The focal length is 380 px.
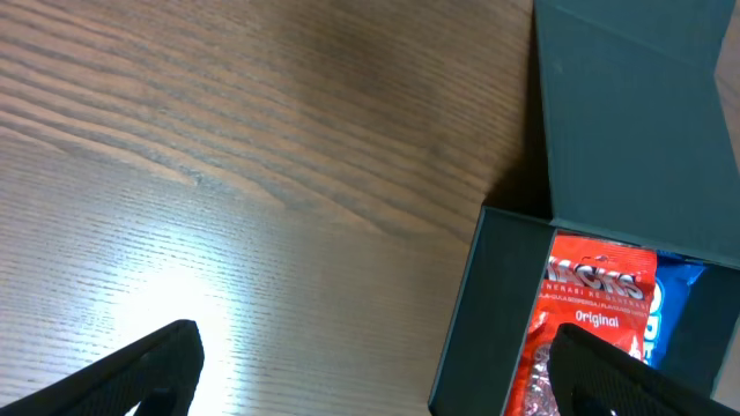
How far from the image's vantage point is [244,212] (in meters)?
0.257

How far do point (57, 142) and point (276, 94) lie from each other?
0.438 ft

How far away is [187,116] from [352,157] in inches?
4.35

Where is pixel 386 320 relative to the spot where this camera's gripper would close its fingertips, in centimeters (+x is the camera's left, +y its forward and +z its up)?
(-1.2, 20.3, -5.6)

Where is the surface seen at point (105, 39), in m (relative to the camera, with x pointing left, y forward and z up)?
(0.159, 0.221, 0.100)

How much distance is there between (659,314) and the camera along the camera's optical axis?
1.026ft

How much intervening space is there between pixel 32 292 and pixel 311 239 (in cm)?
17.5

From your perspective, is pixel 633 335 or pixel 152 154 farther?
pixel 633 335

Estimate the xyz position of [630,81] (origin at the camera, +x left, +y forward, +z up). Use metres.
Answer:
(-0.205, 0.296, 0.101)

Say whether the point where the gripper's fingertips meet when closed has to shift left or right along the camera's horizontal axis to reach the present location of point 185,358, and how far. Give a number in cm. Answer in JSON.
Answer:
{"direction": "left", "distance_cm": 4.4}

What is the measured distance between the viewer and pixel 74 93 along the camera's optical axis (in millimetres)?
221

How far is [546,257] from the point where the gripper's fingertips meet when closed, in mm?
171

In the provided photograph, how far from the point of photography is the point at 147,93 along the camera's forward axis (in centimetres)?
23.1

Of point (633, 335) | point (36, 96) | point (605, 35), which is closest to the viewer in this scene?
point (36, 96)

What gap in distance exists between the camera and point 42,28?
213mm

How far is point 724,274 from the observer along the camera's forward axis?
29.7 centimetres

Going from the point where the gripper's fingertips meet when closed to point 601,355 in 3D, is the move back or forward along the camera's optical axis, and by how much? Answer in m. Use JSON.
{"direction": "back", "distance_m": 0.020}

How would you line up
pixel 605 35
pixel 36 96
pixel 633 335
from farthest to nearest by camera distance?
pixel 605 35
pixel 633 335
pixel 36 96

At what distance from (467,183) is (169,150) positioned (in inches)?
8.44

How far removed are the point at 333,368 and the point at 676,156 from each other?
12.32 inches

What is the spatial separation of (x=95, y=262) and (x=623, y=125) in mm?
378

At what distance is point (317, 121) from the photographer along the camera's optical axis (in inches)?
10.26

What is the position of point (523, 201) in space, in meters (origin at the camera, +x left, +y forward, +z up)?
(-0.125, 0.313, 0.006)

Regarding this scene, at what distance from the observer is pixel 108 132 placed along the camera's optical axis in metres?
0.229

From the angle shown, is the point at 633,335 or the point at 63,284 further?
the point at 633,335

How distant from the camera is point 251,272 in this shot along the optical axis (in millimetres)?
265

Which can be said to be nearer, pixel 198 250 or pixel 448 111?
pixel 198 250
